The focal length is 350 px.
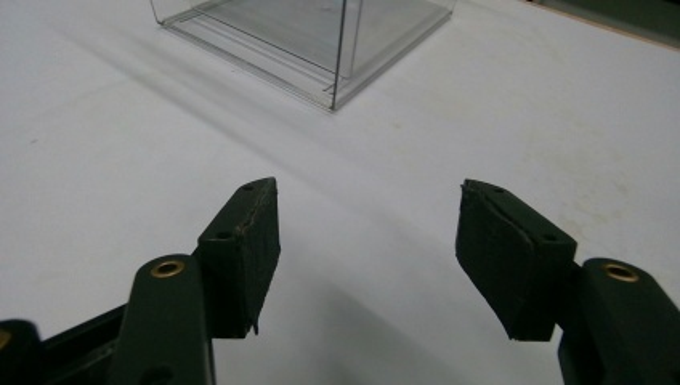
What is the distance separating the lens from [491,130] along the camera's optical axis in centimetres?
21.5

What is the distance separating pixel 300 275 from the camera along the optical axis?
0.464 feet

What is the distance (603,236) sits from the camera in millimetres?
170

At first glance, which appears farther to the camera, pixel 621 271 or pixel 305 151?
pixel 305 151

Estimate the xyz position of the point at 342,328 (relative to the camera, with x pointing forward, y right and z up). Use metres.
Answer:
(0.130, 0.001, -0.051)

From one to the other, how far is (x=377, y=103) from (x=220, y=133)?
0.097 metres

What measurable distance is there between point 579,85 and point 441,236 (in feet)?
0.645

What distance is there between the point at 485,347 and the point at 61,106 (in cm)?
24.0

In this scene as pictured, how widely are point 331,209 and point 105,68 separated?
174mm

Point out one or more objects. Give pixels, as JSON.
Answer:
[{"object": "box", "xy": [337, 55]}]

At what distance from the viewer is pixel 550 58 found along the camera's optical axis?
286mm

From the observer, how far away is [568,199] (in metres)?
0.184

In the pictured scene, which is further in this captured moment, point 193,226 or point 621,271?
point 193,226

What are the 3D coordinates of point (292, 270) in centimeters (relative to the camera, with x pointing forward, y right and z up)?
(14.2, -1.9, -3.2)

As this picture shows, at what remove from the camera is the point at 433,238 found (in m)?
0.160

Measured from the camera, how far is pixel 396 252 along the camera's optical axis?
153 mm

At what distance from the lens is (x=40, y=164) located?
0.163m
